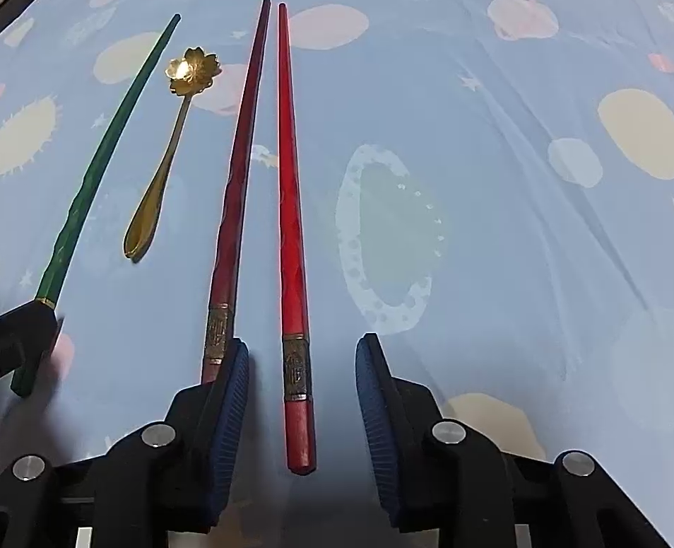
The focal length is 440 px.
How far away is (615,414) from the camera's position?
0.351 feet

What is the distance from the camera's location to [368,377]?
0.107m

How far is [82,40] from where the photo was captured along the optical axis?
243 millimetres

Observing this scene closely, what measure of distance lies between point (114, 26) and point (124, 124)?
126 mm

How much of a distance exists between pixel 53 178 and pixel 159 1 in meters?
0.166

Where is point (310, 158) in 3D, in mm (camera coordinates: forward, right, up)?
(163, -10, 44)

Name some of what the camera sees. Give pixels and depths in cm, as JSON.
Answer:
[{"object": "bright red chopstick", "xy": [290, 221], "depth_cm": 14.9}, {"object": "darker red chopstick", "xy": [236, 192], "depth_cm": 15.8}]

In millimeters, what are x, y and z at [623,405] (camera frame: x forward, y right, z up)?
(108, 87, -41)

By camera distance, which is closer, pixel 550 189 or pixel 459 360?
pixel 459 360

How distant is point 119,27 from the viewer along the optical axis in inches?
9.53

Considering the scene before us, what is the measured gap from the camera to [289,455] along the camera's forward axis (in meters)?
0.113

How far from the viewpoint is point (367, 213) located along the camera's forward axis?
0.487 ft

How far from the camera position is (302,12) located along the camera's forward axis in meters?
0.215

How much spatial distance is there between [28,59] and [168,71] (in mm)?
174

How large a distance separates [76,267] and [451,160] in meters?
0.151

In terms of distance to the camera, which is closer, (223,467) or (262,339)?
(223,467)

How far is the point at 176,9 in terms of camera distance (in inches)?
9.45

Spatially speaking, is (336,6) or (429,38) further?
(336,6)
